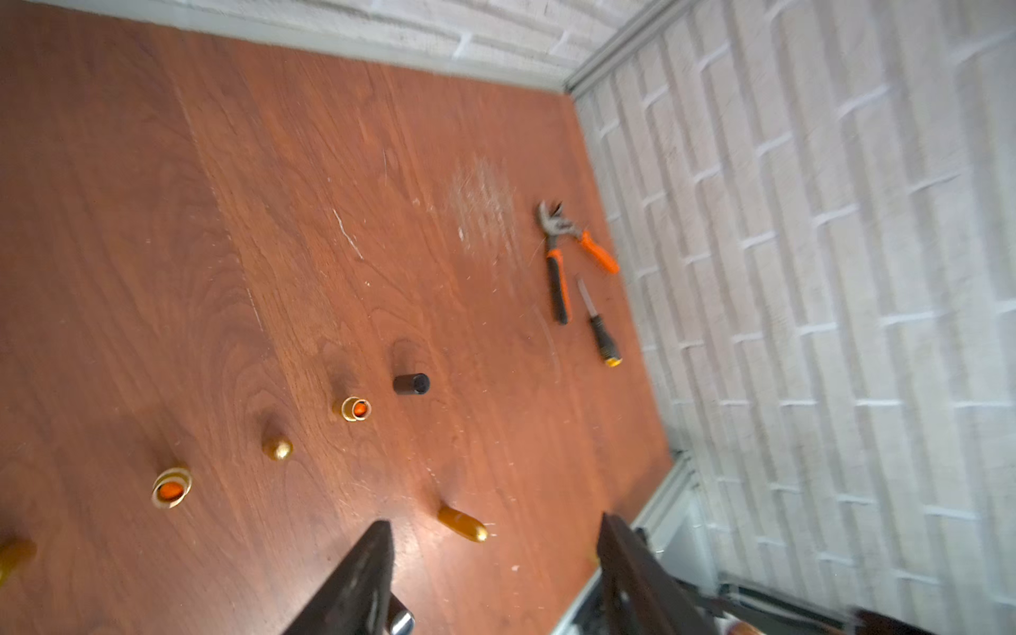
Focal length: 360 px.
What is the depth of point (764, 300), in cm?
58.0
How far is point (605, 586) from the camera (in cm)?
8.9
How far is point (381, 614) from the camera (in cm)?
8.3
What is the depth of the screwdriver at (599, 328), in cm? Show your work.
Real span ≈ 15.6 cm
Endpoints: (579, 277), (614, 366)
Apparent span = √((614 − 579)² + (366 − 277)²) = 96 px
Distance from the camera = focal length × real span ÷ apparent span = 360 × 15.6 ÷ 96 = 58.5 cm
